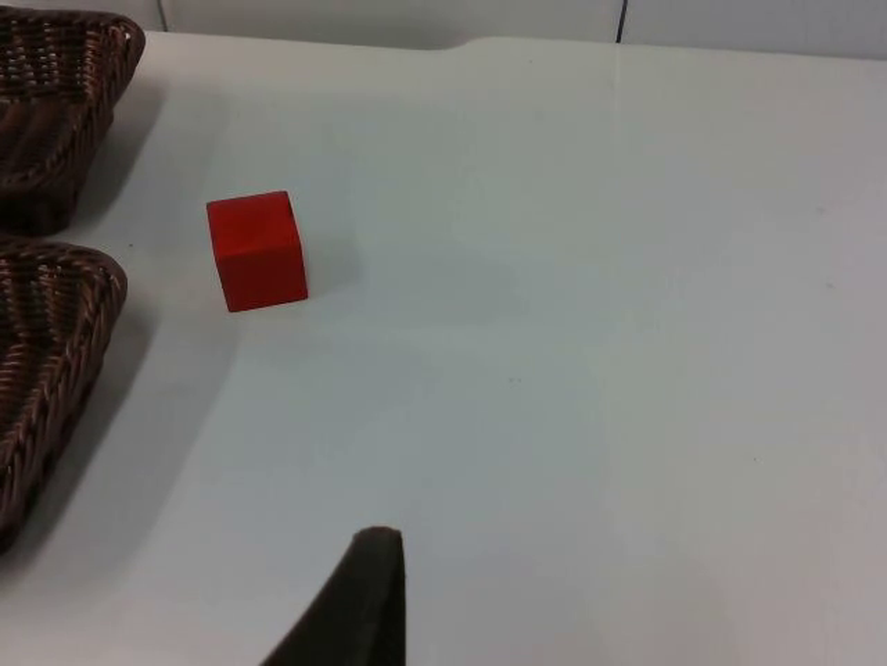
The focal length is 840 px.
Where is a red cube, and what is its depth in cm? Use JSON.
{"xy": [257, 249], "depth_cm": 48.6}
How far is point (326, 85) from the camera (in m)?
0.675
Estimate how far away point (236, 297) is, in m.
0.509
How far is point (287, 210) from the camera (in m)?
0.507
